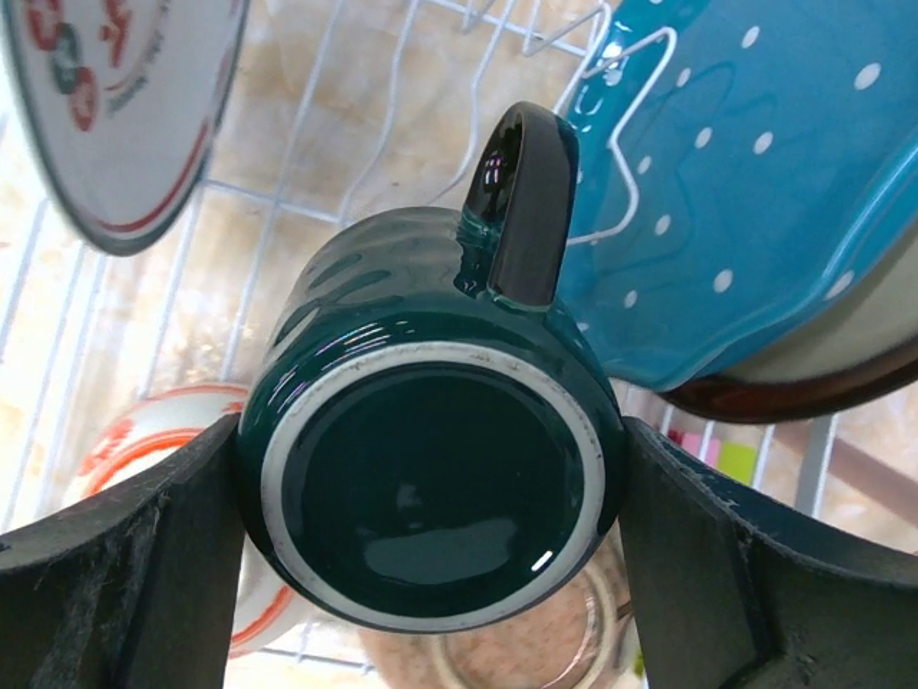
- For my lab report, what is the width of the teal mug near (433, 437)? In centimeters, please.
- 6.7 centimeters
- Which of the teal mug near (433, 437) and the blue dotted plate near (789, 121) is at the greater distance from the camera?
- the blue dotted plate
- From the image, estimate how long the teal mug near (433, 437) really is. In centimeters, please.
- 10.0 centimeters
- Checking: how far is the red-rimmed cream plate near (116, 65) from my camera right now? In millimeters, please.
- 191 millimeters
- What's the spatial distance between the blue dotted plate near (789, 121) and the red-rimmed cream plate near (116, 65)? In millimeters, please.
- 206 millimeters
